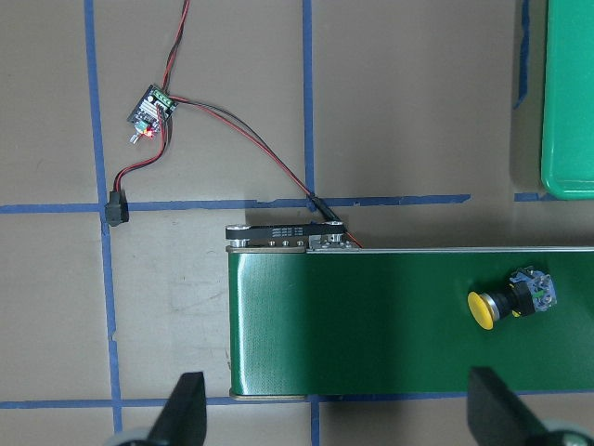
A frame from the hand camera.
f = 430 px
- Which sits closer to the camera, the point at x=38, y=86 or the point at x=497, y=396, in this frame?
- the point at x=497, y=396
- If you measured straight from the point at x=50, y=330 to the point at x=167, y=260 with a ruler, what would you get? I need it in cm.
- 16.6 cm
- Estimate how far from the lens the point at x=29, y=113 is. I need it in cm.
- 48.6 cm
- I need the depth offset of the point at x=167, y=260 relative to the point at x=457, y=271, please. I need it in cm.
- 7.1 cm
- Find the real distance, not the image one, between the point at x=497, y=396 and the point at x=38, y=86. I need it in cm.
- 54.2 cm
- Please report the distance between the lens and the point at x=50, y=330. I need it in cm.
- 51.5 cm
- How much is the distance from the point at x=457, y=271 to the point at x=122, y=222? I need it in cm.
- 36.9 cm
